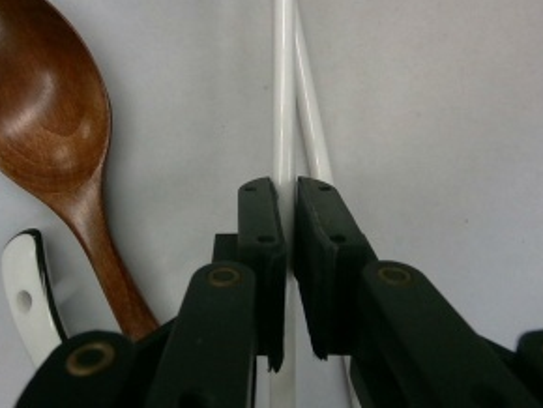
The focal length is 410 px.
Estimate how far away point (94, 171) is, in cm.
12.1
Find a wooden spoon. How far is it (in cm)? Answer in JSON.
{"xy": [27, 85], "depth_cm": 11.9}
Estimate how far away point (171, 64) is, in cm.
13.4
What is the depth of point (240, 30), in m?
0.136
